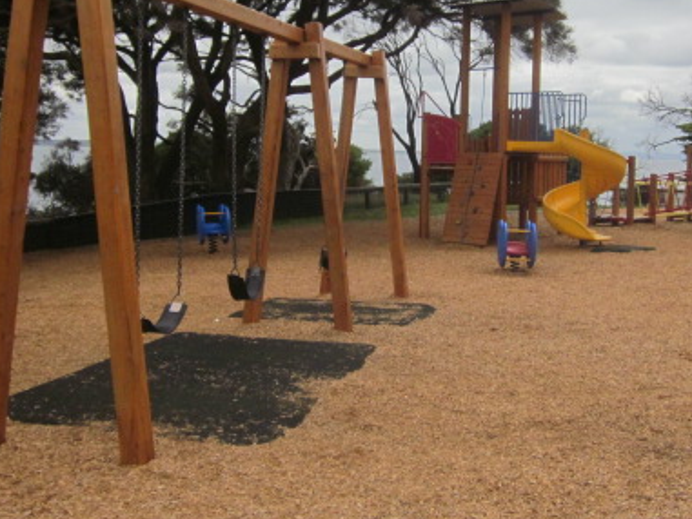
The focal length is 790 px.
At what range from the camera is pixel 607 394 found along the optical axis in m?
4.47

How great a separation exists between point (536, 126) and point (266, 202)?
8.07m

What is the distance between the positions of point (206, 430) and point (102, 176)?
131 cm

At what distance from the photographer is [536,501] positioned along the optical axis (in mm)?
3090

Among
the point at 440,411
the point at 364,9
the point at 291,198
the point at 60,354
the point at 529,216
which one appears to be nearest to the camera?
the point at 440,411

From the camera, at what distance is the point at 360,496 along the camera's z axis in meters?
3.18

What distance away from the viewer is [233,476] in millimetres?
3400

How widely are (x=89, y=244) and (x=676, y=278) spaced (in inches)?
380

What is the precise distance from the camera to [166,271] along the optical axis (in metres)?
10.5

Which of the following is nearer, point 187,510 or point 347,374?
point 187,510

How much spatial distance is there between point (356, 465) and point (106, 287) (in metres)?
1.37

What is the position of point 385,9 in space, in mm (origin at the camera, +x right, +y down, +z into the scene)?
(864, -5404, 16731)

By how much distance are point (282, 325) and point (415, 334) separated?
1119 millimetres

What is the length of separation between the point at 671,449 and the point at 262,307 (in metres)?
4.02

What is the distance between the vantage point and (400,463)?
351 centimetres

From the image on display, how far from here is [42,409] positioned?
4.33 meters

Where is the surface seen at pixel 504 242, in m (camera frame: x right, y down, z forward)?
(1.93, -0.21, 9.54)

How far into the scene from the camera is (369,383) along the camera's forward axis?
4734mm

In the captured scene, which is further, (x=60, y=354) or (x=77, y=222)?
(x=77, y=222)

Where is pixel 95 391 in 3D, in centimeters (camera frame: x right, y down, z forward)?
(-141, 73, 465)

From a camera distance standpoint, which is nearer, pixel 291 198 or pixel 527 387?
pixel 527 387

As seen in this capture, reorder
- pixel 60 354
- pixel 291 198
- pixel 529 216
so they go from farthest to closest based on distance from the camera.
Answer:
pixel 291 198
pixel 529 216
pixel 60 354

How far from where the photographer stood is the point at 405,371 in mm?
5026
